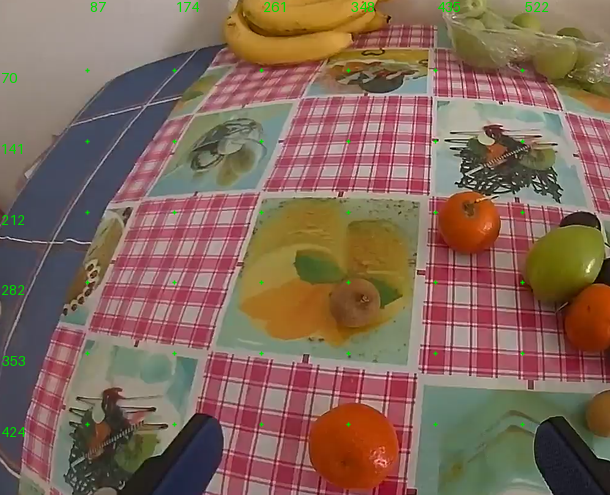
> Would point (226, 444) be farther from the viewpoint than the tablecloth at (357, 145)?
nope
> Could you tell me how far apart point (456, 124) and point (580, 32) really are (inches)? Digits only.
9.6
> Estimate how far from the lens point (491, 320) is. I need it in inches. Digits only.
7.2
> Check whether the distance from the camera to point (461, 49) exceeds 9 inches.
yep
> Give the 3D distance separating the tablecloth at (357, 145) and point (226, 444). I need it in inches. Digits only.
9.1
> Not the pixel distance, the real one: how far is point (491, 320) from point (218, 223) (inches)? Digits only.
7.8
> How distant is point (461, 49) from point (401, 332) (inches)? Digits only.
11.6
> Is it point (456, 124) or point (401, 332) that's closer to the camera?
point (401, 332)
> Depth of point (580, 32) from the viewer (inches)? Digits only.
11.7
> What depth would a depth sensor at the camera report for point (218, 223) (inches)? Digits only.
10.8
